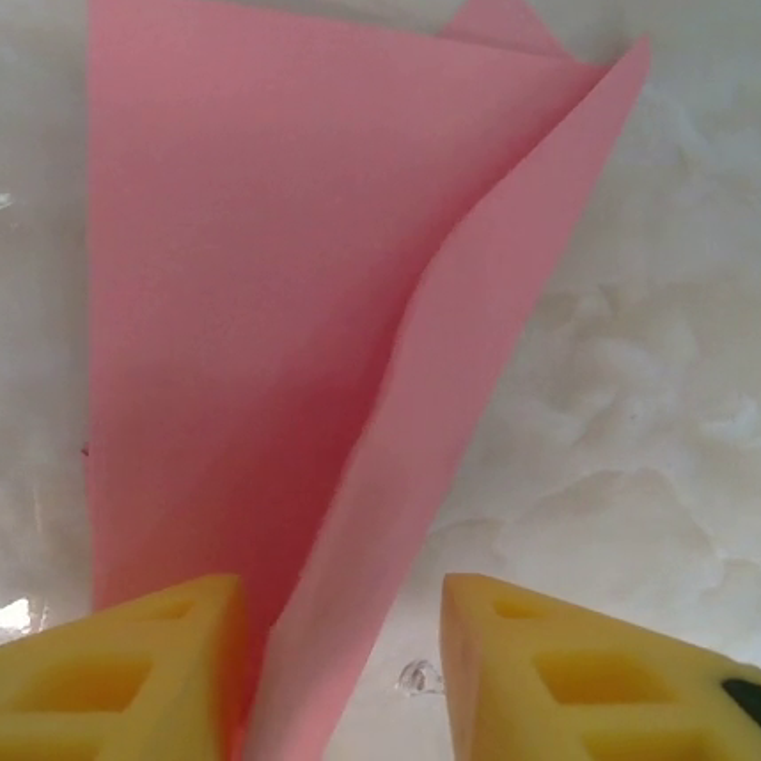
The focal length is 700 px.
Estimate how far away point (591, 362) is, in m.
0.118
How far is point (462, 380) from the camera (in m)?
0.111
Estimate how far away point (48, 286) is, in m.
0.092
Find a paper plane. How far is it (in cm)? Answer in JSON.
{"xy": [272, 298], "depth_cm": 10.0}
